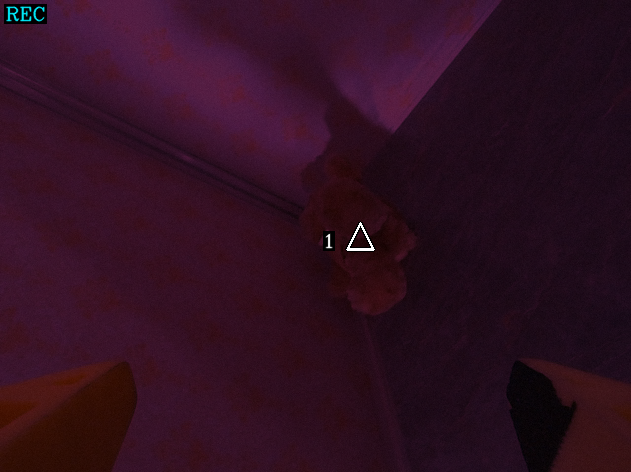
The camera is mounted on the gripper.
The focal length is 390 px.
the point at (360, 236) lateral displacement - right: 5.2cm
